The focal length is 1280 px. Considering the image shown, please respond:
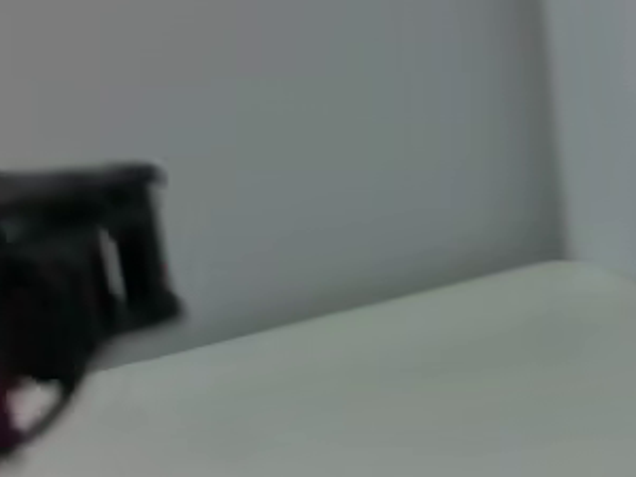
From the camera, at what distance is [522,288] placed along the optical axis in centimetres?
84.7

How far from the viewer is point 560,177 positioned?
87.0 cm

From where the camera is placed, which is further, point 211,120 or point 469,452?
point 211,120

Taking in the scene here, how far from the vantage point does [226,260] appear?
31.69 inches

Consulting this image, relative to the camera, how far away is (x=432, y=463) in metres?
0.609

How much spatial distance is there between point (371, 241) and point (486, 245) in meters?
0.086

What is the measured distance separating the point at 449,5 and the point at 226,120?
6.40 inches

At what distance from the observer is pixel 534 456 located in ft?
1.970

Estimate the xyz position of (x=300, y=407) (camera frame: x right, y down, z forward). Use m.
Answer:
(-0.009, 0.092, 0.695)

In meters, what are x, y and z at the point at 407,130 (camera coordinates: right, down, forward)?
(0.057, -0.069, 0.831)

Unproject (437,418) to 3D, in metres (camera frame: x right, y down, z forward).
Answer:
(0.062, 0.093, 0.659)

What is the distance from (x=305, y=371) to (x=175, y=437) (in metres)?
0.102

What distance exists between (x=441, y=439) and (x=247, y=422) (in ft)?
0.366

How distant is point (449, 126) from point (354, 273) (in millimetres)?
114

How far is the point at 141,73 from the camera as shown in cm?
76.0

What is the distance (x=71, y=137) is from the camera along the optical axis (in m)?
0.753

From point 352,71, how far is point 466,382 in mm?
220

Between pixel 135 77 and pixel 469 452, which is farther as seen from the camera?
pixel 135 77

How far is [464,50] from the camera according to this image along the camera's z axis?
83.4cm

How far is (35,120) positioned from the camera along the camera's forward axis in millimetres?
744
